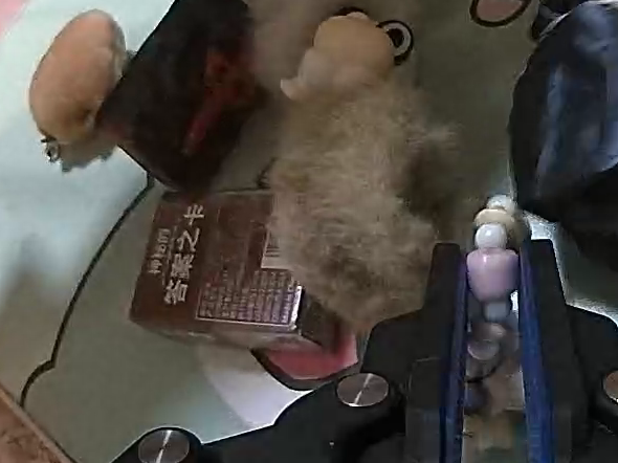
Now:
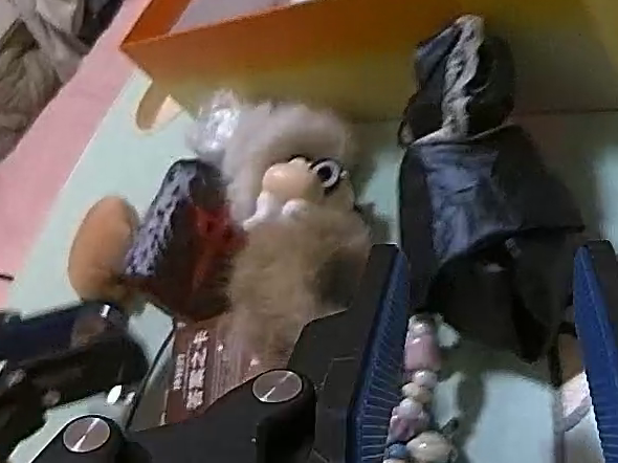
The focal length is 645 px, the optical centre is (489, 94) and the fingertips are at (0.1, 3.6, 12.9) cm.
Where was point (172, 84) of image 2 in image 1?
out of view
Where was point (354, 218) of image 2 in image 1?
[421, 97]
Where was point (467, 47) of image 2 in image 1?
out of view
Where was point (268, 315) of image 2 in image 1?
[326, 218]
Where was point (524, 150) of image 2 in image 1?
out of view
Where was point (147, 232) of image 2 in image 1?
[140, 68]
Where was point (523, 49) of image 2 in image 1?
out of view
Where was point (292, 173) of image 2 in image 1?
[354, 31]
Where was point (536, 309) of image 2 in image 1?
out of view
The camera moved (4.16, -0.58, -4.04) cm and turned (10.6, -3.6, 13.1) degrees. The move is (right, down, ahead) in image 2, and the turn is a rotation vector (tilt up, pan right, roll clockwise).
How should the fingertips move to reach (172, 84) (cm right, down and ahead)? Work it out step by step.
Same point in image 1: out of view, so can't triangulate
Depth by eye ≈ 29.1 cm
Right of the camera ≈ -15.6 cm
Down from the camera ≈ -0.5 cm
Offset = (right, down, depth) - fingertips = (-15.6, -0.5, 29.1) - (0.1, 3.6, 12.9) = (-15.7, -4.1, 16.2) cm
Between the fingers? no
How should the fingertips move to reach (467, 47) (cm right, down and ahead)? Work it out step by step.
Same point in image 1: out of view, so can't triangulate
Depth by eye ≈ 17.2 cm
Right of the camera = (x - centre x) * depth / focal length = (467 - 489) * 17.2 / 645 = -0.6 cm
Down from the camera = (y - centre y) * depth / focal length = (47 - 94) * 17.2 / 645 = -1.3 cm
Offset = (right, down, depth) - fingertips = (-0.6, -1.3, 17.2) - (0.1, 3.6, 12.9) = (-0.7, -4.9, 4.3) cm
Between the fingers? no
